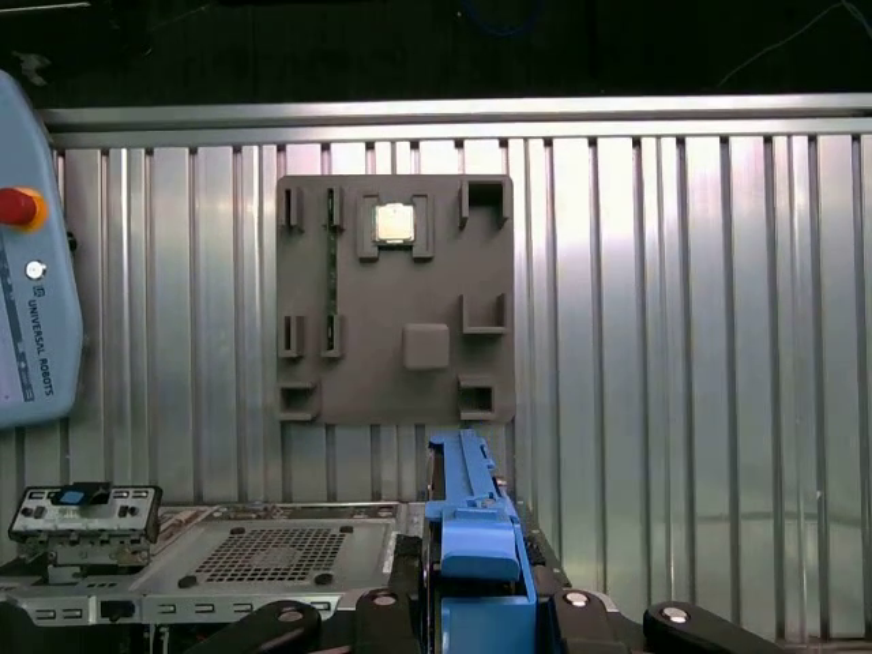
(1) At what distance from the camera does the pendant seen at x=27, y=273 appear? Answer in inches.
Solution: 17.1 in or so.
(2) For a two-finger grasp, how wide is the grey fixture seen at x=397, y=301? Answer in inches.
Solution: It's about 8.0 in across.
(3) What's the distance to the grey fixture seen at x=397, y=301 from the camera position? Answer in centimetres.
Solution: I'd say 46.5 cm.
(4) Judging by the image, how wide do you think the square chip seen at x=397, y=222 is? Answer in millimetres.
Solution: roughly 33 mm
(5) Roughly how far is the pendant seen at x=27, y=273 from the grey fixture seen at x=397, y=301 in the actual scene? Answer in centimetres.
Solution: Best guess: 30.1 cm.
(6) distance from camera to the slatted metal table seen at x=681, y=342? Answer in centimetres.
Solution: The depth is 47.6 cm.
